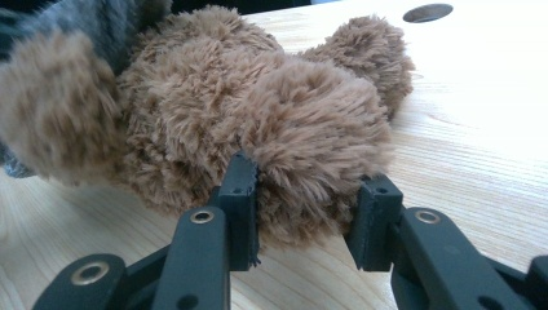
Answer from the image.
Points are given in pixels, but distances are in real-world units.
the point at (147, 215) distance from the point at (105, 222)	0.044 meters
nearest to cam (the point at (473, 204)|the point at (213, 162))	the point at (213, 162)
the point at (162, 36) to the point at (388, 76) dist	0.139 meters
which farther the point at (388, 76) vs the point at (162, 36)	the point at (388, 76)
